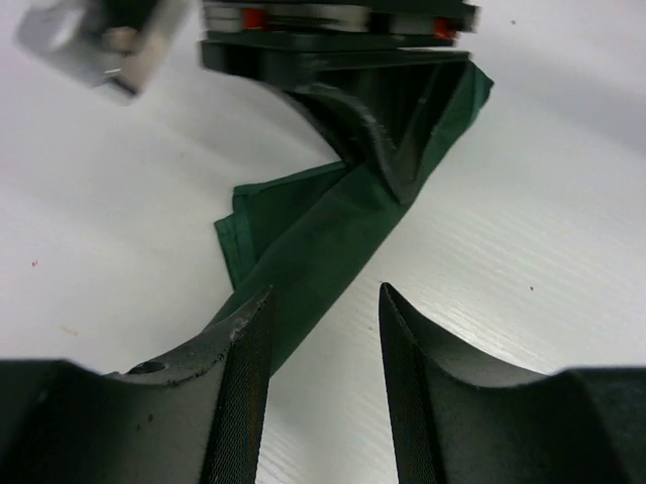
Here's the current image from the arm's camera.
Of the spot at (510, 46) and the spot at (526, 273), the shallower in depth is the spot at (526, 273).
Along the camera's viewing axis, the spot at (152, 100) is 265 mm out.
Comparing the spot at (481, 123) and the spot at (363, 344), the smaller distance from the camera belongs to the spot at (363, 344).
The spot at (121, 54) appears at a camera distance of 102 mm.
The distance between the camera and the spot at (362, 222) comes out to 215 mm.
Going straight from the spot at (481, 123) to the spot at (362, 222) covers 118 mm.
